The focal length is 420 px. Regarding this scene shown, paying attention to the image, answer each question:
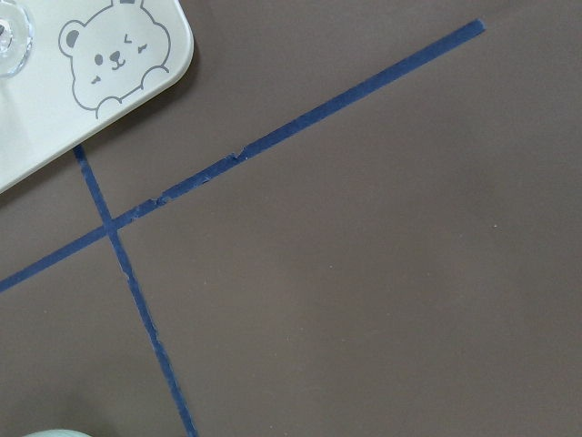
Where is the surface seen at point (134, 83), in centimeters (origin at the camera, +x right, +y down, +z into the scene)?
(-13.2, -11.1, 35.0)

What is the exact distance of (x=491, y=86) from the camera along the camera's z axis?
0.912ft

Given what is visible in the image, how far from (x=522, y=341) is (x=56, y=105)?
416 mm

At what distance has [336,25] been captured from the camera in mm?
305

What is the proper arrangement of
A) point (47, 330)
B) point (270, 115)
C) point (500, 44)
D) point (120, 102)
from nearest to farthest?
point (500, 44) < point (270, 115) < point (120, 102) < point (47, 330)

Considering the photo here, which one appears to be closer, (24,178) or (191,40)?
(191,40)

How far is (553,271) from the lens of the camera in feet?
0.890

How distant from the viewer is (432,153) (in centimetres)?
29.0

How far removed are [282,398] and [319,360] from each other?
4.4cm

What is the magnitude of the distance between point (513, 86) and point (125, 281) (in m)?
0.332

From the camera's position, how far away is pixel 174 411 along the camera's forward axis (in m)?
0.352

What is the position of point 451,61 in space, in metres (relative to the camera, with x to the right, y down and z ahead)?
(0.108, -0.105, 0.284)

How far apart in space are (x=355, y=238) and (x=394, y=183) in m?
0.048

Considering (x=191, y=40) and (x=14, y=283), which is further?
(x=14, y=283)

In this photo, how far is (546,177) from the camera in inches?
10.66

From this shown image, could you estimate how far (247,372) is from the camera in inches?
13.10

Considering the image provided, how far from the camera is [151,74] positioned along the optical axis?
34.5 centimetres

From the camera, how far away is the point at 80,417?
0.379 m

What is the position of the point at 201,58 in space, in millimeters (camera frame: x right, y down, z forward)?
(-72, -126, 336)

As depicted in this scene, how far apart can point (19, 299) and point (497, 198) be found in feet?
1.378

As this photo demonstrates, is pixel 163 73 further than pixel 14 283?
No

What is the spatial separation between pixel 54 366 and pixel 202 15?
33.7 centimetres

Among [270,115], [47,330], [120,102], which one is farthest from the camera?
[47,330]
